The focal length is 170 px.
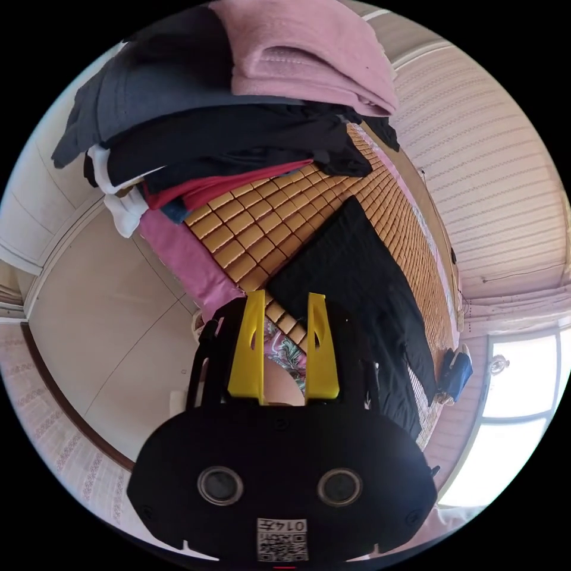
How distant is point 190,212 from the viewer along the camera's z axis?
19.9 centimetres

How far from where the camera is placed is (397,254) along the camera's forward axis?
1.639 ft

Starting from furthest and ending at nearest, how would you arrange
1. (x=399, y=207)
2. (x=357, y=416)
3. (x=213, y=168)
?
(x=399, y=207) > (x=213, y=168) > (x=357, y=416)

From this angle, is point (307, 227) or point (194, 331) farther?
point (194, 331)

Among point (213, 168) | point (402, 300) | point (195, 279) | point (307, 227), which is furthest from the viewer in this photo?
point (402, 300)

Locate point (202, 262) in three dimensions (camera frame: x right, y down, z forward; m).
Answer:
(-0.125, -0.045, 0.229)

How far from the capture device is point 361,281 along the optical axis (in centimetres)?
36.5

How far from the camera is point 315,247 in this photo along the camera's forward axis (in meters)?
0.307

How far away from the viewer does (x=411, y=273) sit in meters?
0.558

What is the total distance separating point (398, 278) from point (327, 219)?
0.308 m

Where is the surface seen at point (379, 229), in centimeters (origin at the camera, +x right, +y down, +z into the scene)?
(29.5, -19.8, 46.5)

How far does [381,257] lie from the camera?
420 mm

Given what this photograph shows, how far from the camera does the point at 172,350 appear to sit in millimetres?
652

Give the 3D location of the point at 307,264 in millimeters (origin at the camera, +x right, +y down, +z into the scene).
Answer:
(37, -48, 293)

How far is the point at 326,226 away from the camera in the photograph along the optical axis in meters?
0.334

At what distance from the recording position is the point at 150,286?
24.81 inches

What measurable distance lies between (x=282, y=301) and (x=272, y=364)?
111 mm

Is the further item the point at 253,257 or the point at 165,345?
the point at 165,345

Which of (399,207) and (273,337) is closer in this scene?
(273,337)

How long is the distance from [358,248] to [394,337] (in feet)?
0.906

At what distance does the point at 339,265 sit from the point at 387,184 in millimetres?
621

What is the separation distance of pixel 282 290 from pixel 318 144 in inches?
9.33

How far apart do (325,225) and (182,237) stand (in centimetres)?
27.3
